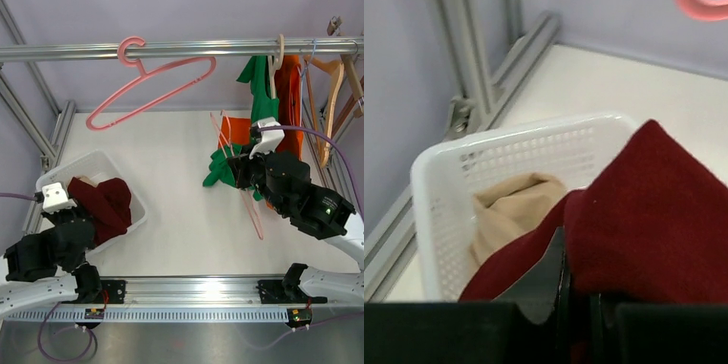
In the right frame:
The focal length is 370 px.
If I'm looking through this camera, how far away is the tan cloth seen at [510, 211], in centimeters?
Maybe 38.1cm.

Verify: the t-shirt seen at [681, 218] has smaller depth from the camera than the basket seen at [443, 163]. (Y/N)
Y

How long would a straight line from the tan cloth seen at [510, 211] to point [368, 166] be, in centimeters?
Looks like 17.4cm.

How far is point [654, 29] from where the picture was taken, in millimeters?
Point [654, 29] sits about 682mm away.

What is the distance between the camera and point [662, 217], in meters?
Maybe 0.100m.

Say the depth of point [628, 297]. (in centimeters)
Close to 8.2cm.

